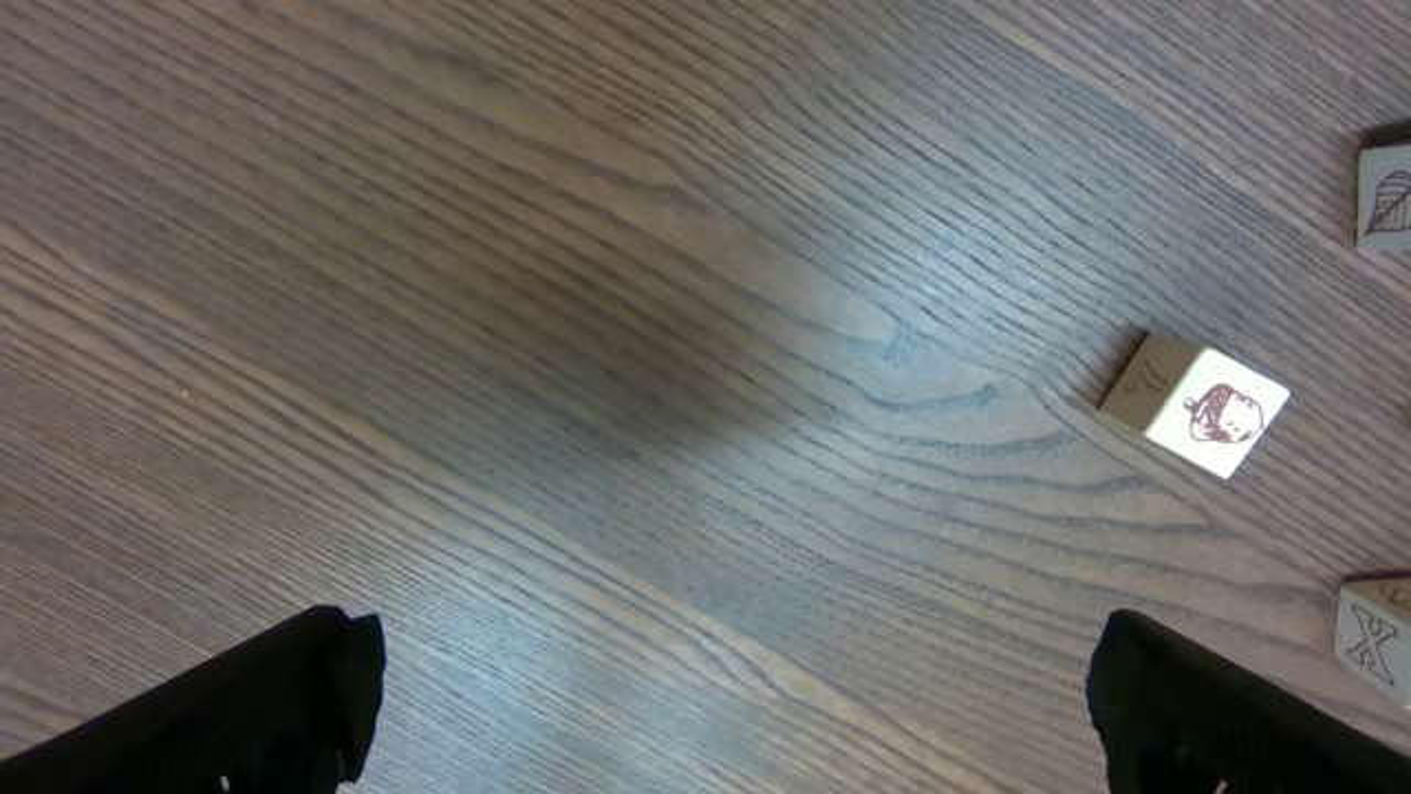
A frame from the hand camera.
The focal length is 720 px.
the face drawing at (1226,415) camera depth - 20.6 centimetres
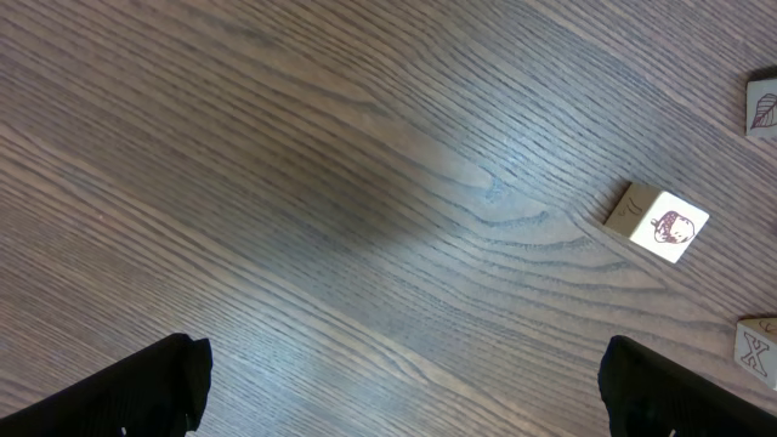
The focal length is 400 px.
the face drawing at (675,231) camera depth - 20.6 centimetres
